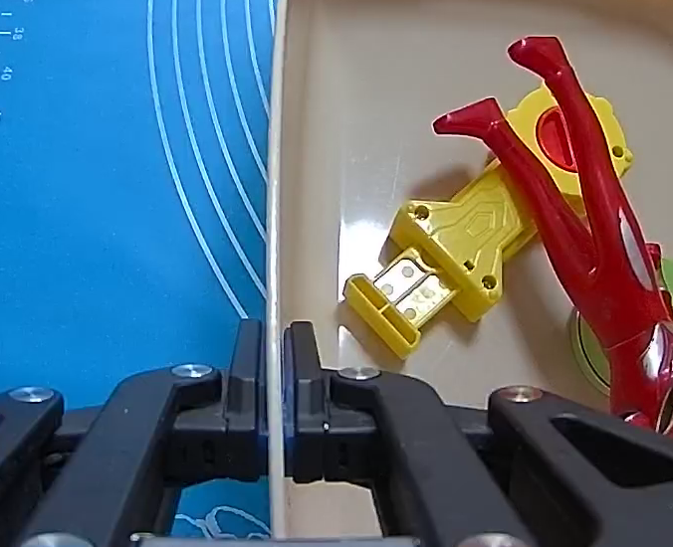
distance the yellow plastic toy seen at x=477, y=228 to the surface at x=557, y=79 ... 53 millimetres
